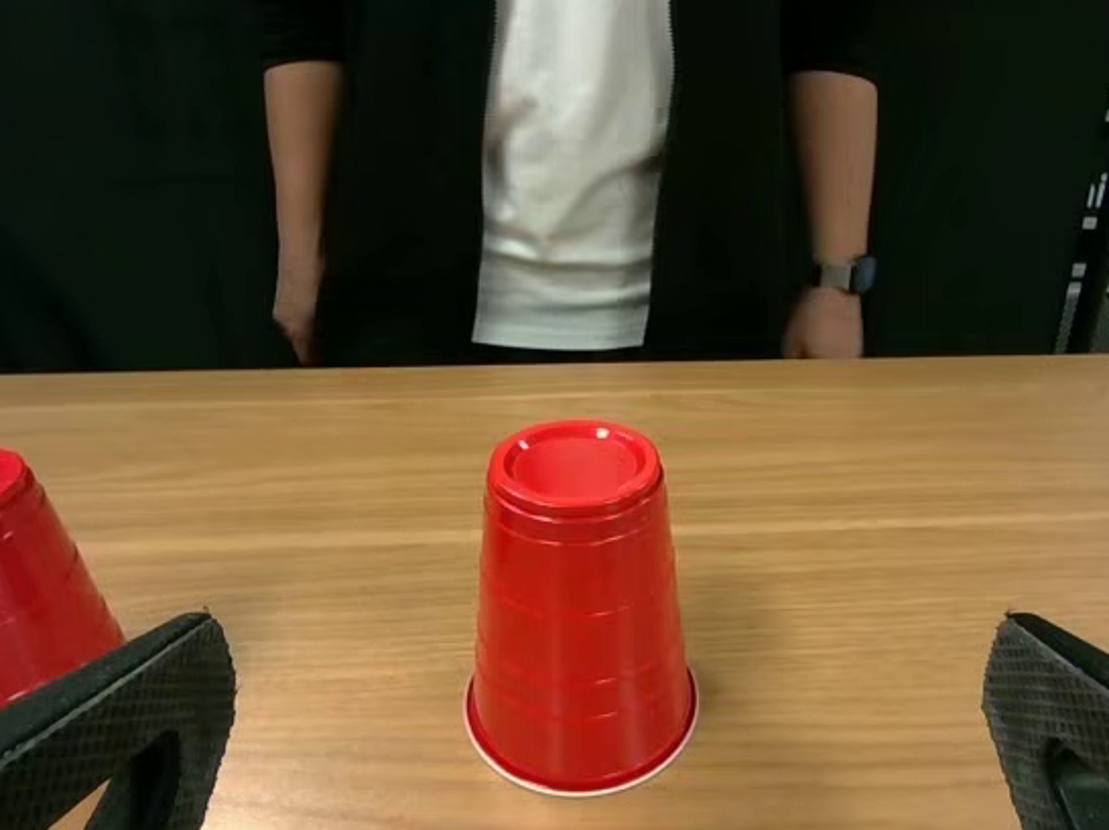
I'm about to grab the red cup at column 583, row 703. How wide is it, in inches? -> 2.9
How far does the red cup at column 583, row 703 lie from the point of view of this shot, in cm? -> 27.6
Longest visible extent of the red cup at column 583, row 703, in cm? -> 13.6
